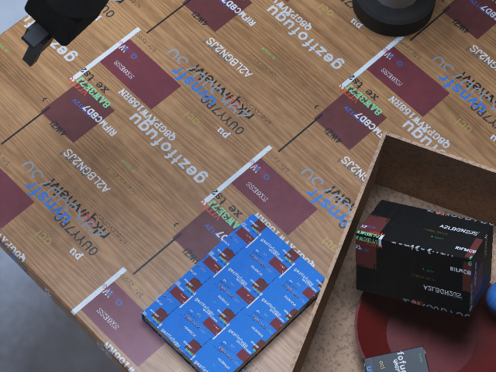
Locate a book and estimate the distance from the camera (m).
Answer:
(235, 300), 1.558 m

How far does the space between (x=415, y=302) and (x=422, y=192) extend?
175mm

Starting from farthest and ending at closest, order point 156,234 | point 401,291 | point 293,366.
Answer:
point 156,234, point 401,291, point 293,366

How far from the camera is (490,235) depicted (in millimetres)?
1497

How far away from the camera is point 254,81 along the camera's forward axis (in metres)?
1.72

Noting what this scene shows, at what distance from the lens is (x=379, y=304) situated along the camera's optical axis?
1567mm

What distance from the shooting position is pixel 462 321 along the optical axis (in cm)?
157.0

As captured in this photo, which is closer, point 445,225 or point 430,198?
point 445,225

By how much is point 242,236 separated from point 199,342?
14.2 centimetres

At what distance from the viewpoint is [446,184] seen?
5.234 feet

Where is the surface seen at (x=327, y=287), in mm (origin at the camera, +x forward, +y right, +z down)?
(1491, 87, 111)

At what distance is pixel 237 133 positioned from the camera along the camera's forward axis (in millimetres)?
1686

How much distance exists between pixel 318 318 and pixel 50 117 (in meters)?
0.43

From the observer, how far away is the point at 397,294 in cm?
151.4

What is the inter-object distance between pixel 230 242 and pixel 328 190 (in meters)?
0.15

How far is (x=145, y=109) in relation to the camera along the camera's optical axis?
1.70 metres

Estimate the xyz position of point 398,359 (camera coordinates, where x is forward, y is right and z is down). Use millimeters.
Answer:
(1440, 159, 184)

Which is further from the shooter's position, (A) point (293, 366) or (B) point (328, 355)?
(B) point (328, 355)
